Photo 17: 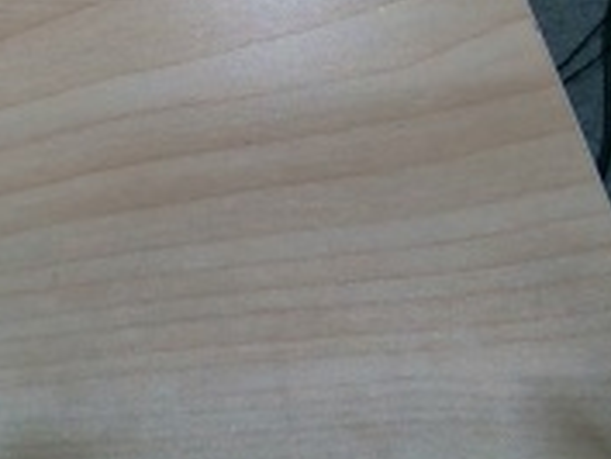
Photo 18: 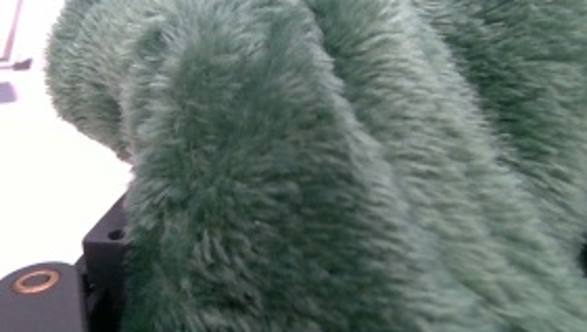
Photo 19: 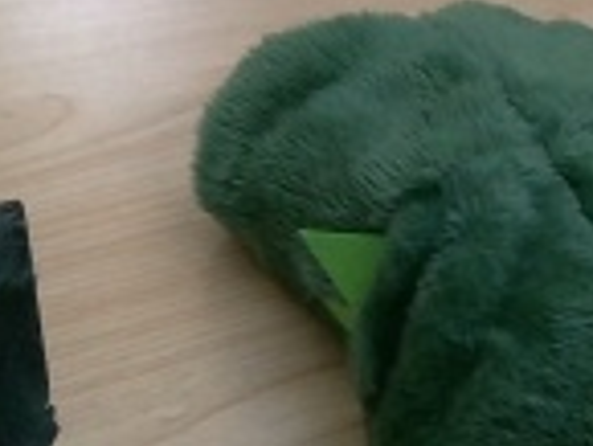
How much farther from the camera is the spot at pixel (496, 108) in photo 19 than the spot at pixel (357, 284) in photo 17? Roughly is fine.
0.05 m
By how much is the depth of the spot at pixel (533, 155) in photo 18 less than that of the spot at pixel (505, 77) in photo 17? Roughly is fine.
0.08 m
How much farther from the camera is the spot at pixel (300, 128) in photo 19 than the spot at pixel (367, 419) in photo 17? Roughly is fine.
0.08 m
